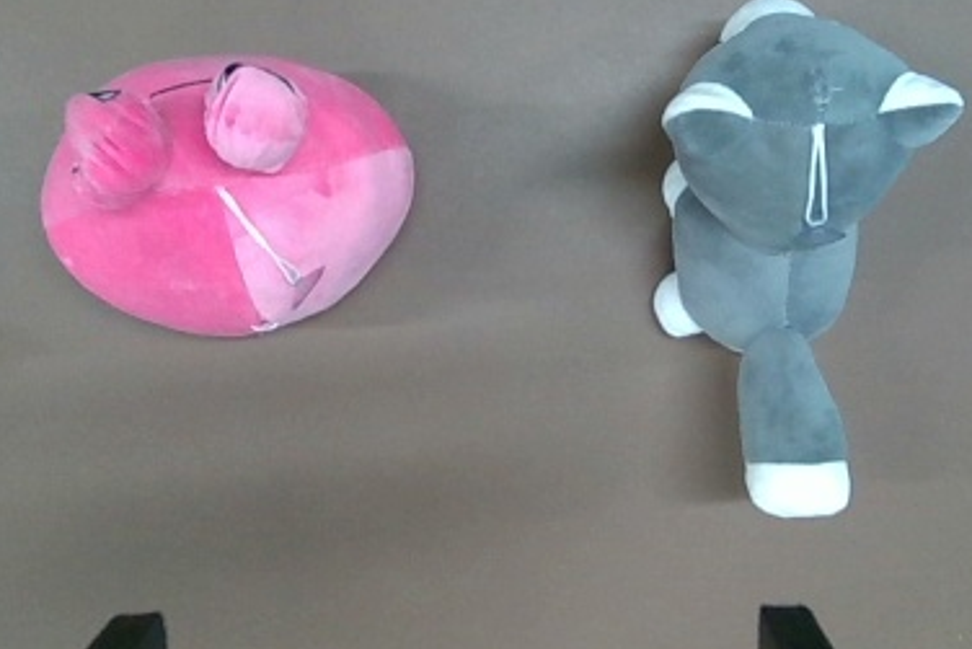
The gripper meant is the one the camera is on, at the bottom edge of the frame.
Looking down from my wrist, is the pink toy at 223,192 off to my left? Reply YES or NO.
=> YES
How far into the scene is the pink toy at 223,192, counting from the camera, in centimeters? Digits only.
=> 45.4
